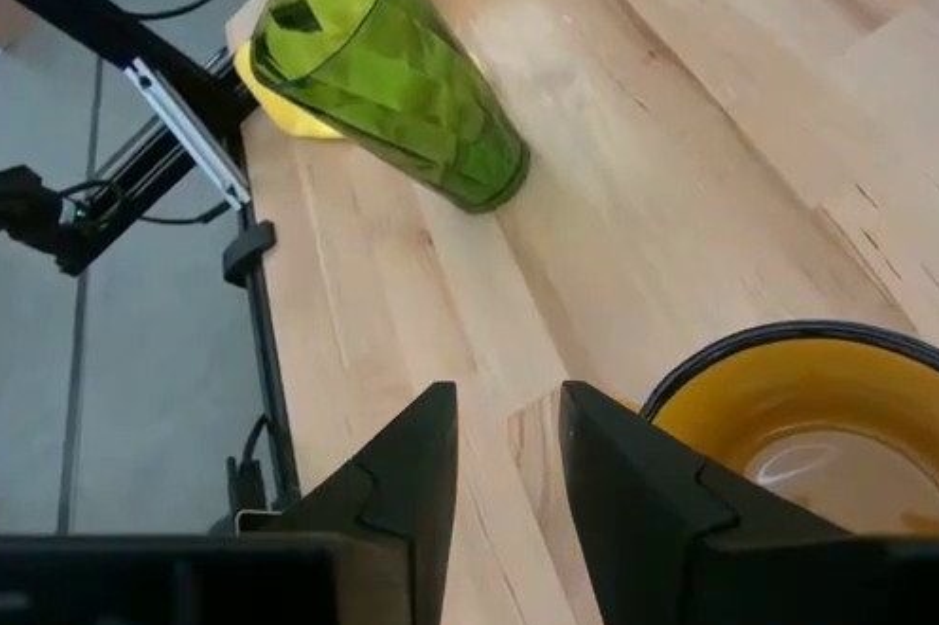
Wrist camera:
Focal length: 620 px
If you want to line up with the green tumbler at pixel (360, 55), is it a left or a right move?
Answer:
Left.
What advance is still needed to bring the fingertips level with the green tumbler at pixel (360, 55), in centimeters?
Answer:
19.6 cm.
